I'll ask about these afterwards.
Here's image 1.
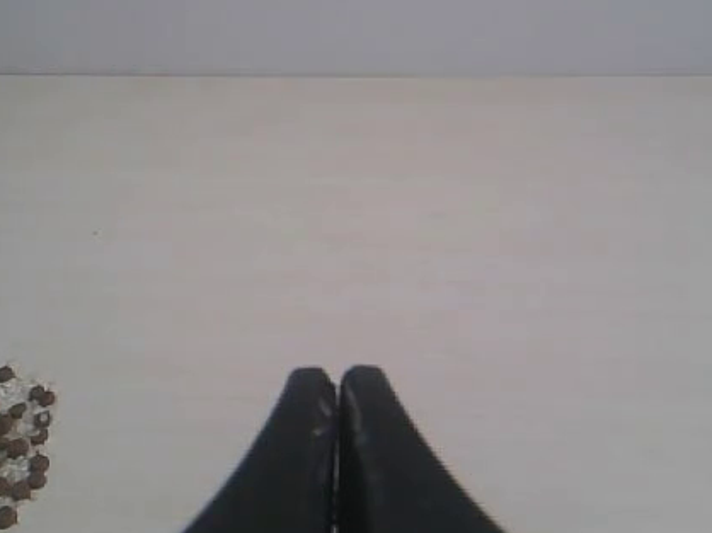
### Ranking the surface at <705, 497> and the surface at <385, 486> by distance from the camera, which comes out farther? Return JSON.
{"answer": "surface at <705, 497>"}

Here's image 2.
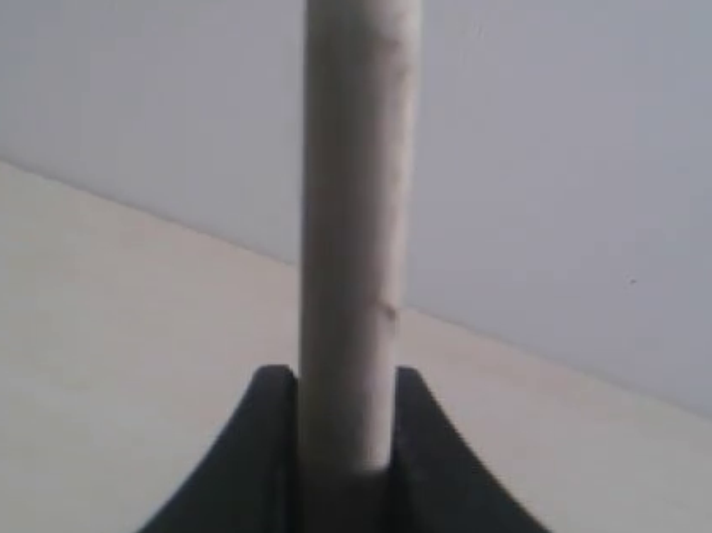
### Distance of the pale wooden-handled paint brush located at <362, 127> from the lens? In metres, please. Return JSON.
{"answer_m": 0.074}

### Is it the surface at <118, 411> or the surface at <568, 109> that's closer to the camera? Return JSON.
{"answer": "surface at <118, 411>"}

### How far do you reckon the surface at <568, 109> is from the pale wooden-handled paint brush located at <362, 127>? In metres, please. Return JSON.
{"answer_m": 0.425}

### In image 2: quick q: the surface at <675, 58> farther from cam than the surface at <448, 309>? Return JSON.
{"answer": false}

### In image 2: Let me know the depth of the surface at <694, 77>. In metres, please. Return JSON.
{"answer_m": 0.466}

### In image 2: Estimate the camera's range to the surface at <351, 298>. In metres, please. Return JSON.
{"answer_m": 0.081}

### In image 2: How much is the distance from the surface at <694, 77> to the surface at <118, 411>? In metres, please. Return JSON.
{"answer_m": 0.349}

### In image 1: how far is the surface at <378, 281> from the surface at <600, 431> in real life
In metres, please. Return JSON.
{"answer_m": 0.139}

